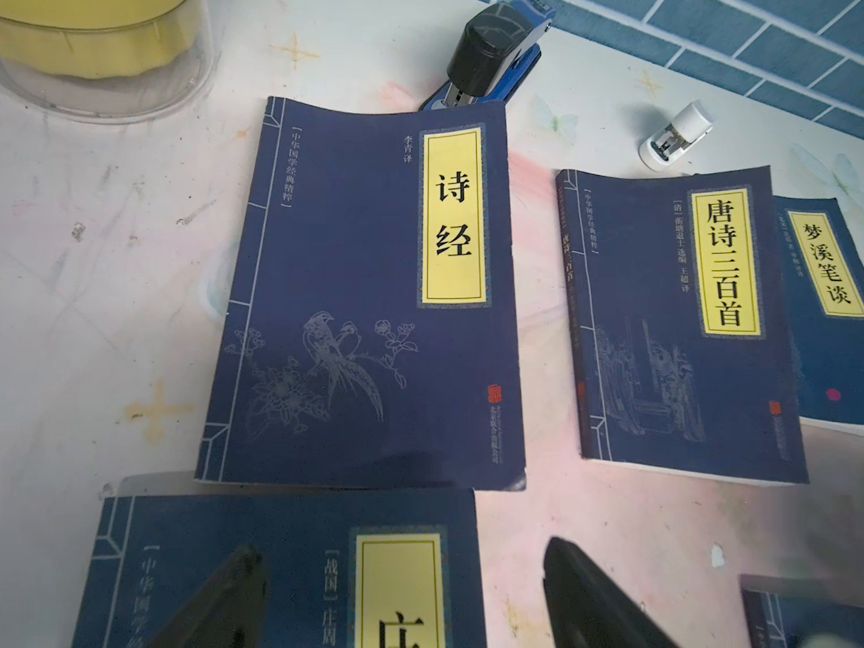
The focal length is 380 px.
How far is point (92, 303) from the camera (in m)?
0.156
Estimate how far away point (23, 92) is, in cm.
16.8
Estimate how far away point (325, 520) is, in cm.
13.8
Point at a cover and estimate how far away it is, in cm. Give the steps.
Location: (369, 390)
Edges: (232, 291), (513, 296)
Apparent size = sqrt((513 - 232)^2 + (296 - 291)^2) = 281 px
Real size: about 12.5 cm
Distance from the camera = focal length * real size / apparent size = 380 * 12.5 / 281 = 16.9 cm
